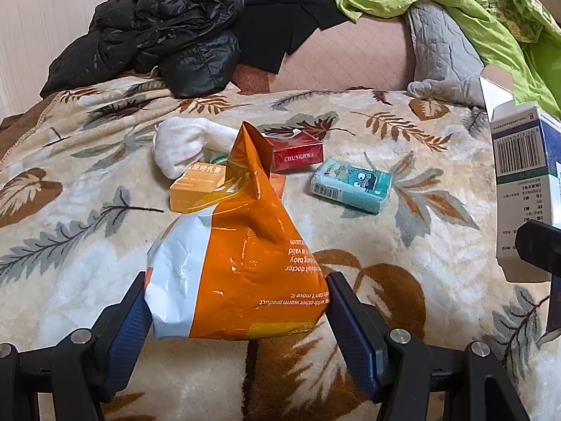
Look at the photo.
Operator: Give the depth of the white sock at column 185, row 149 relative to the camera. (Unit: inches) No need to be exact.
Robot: 11in
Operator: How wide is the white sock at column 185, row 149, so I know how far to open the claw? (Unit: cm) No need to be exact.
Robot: 5cm
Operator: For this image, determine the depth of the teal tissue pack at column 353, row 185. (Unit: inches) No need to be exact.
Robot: 11in
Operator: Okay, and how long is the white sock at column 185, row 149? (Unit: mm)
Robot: 75mm
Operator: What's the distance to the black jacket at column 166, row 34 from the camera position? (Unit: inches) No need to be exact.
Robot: 21in
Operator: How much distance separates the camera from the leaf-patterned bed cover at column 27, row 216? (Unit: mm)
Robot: 271mm
